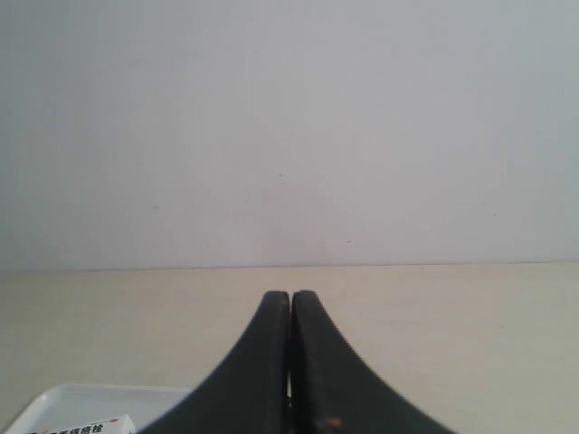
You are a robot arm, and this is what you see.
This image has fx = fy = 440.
Operator: I'm trying to figure out if the spot at pixel (372, 43) or the spot at pixel (251, 302) is closer to the camera. Which?
1) the spot at pixel (372, 43)
2) the spot at pixel (251, 302)
Robot: 1
Operator: How far does the spot at pixel (317, 125) lie from the point of view of this shot?
1) 60.6 centimetres
2) 30.6 centimetres
Robot: 1
Operator: Let me check the distance from the spot at pixel (375, 166) to the spot at pixel (317, 125).
1) 6.3 centimetres
2) 9.9 centimetres
Robot: 2
Operator: What's the camera depth reading for the spot at pixel (375, 166)?
1) 143.2 centimetres
2) 94.0 centimetres
3) 218.2 centimetres
4) 61.7 centimetres
Robot: 4
Operator: the depth at the spot at pixel (91, 244)?
1) 155.8 centimetres
2) 304.1 centimetres
3) 79.8 centimetres
Robot: 3
Operator: Estimate the distance from the camera to the spot at pixel (416, 237).
1) 111.0 centimetres
2) 65.5 centimetres
Robot: 2
